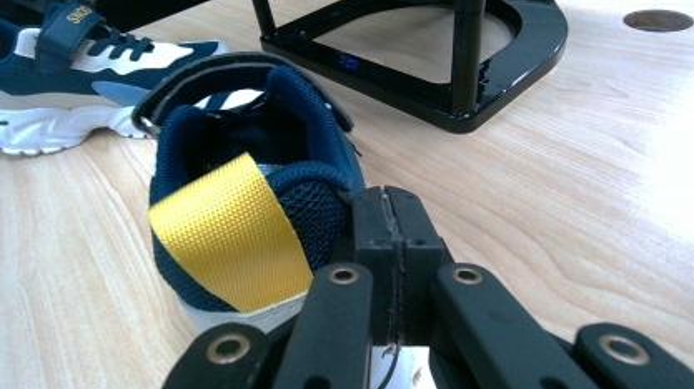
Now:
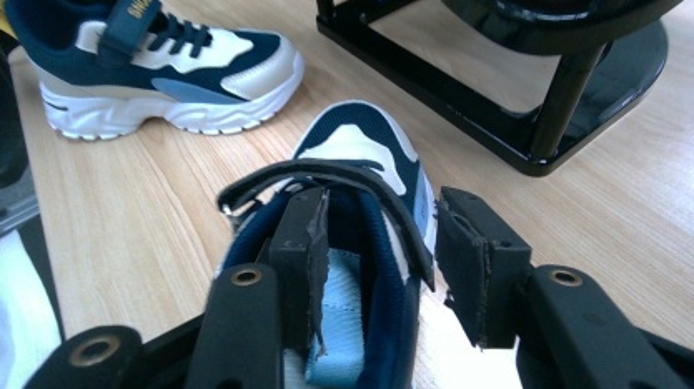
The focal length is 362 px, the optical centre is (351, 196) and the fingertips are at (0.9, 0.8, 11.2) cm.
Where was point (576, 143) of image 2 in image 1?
[496, 100]
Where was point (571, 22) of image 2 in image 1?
out of view
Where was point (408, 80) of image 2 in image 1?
[343, 74]
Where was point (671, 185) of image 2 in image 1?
[585, 125]
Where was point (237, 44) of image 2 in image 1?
[177, 51]
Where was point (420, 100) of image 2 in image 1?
[354, 89]
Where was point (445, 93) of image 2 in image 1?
[375, 79]
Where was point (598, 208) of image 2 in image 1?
[522, 151]
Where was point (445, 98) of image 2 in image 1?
[375, 81]
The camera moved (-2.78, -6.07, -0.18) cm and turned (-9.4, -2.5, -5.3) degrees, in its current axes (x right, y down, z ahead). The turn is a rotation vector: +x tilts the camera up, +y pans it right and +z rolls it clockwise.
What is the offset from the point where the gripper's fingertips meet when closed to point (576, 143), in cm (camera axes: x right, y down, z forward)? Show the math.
In image 1: (496, 100)
Lens distortion: small
Corrected for the turn = (496, 100) rotated by (9.4, 2.5, 5.3) degrees = (536, 46)
Disparity in y = 46 - 143 = -97 px
Pixels from centre = 46 - 196 = -150 px
Depth = (focal length * move down - pixels from centre * move ahead) / disparity = (362 * (-6.07) - (-150) * (-0.18)) / (-97) = (-2197.34 - 27) / (-97) = -2224.34 / (-97) = 22.9 cm
Right of the camera ≈ 14.4 cm
Down from the camera ≈ -3.4 cm
From the fingertips = (right, down, depth) - fingertips = (14.4, -3.4, 22.9) - (0.9, 0.8, 11.2) = (13.5, -4.2, 11.7) cm
Between the fingers? no
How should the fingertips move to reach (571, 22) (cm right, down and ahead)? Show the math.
In image 1: out of view, so can't triangulate
Estimated depth ≈ 15.5 cm
Right of the camera ≈ 9.5 cm
Down from the camera ≈ -7.6 cm
From the fingertips = (right, down, depth) - fingertips = (9.5, -7.6, 15.5) - (0.9, 0.8, 11.2) = (8.6, -8.4, 4.3) cm
Between the fingers? no
